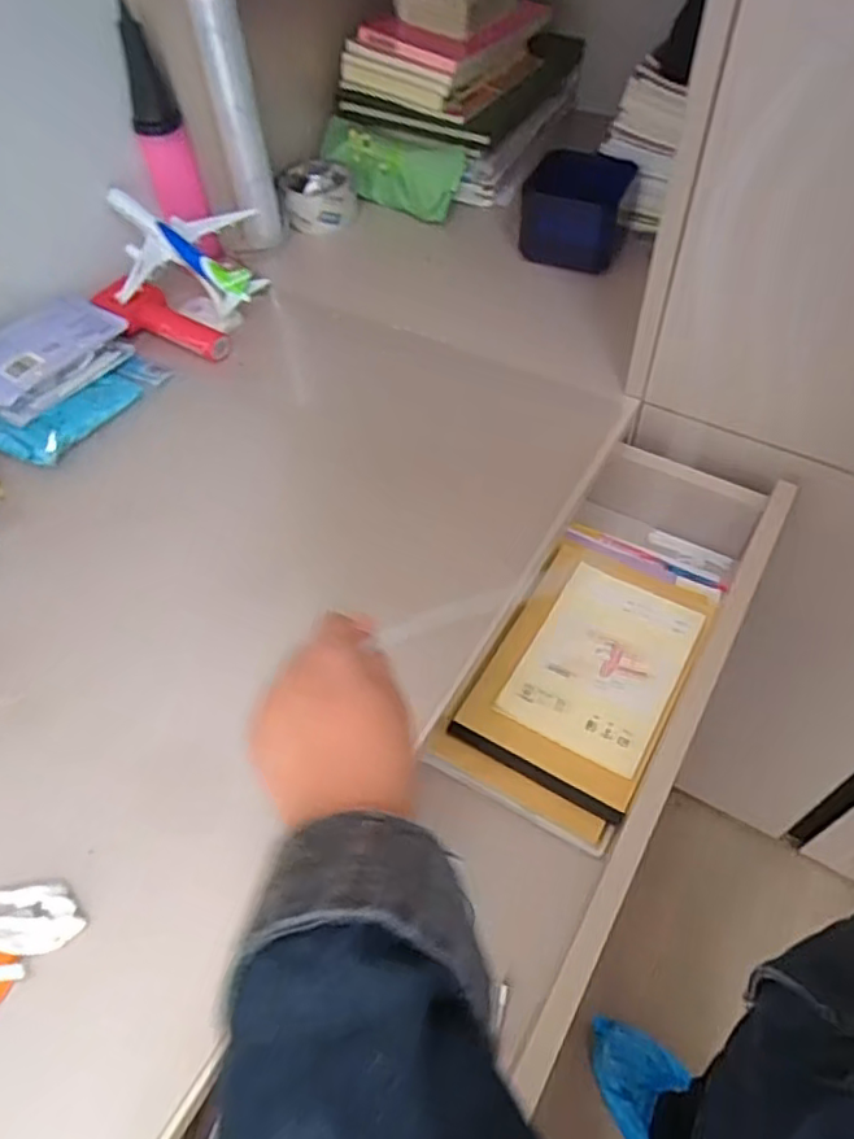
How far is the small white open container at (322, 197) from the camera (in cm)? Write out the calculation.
Edge pixels: (280, 198), (356, 198)
Real size: about 9.3 cm
Size in pixels = 356 - 280 = 76 px
Focal length: about 740 px
Distance = focal length * real size / size in pixels = 740 * 9.3 / 76 = 90.6 cm
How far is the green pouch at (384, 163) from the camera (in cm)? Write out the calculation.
Edge pixels: (321, 154), (459, 188)
Real size: about 17.4 cm
Size in pixels = sqrt((459 - 321)^2 + (188 - 154)^2) = 142 px
Distance = focal length * real size / size in pixels = 740 * 17.4 / 142 = 90.7 cm
